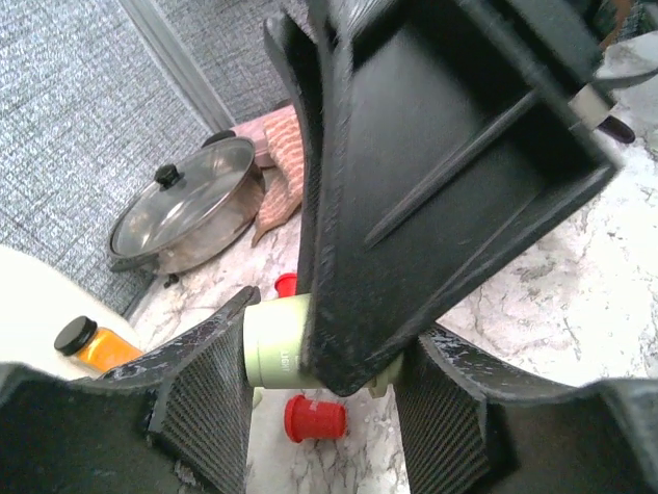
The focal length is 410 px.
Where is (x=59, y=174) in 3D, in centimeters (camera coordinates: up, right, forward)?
(11.1, -41.1, 61.8)

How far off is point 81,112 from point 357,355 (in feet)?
2.400

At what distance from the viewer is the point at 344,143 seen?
9.0 centimetres

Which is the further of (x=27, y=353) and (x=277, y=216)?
(x=277, y=216)

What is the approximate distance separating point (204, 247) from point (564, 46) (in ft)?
1.738

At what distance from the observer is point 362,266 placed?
95 mm

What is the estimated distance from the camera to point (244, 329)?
0.116 metres

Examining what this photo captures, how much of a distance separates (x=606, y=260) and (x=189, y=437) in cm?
34.9

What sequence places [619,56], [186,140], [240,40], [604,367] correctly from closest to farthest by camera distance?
[604,367]
[619,56]
[240,40]
[186,140]

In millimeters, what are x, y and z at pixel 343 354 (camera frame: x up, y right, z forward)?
(-25, 3, 96)

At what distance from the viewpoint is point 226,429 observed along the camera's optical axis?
9.6cm

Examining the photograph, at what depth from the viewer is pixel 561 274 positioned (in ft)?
1.083

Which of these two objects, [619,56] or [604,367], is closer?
[604,367]

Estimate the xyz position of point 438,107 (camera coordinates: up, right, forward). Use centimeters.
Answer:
(3.2, 2.5, 9.4)

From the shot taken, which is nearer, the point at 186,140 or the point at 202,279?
the point at 202,279

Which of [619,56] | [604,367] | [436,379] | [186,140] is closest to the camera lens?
[436,379]

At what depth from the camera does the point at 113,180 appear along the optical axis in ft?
2.269

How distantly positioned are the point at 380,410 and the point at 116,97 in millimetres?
690

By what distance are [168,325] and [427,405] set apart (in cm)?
51.6

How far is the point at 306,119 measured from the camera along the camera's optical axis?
0.480 feet

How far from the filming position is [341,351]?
0.096 m

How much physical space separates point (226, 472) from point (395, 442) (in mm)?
231

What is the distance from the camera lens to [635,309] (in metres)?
0.285
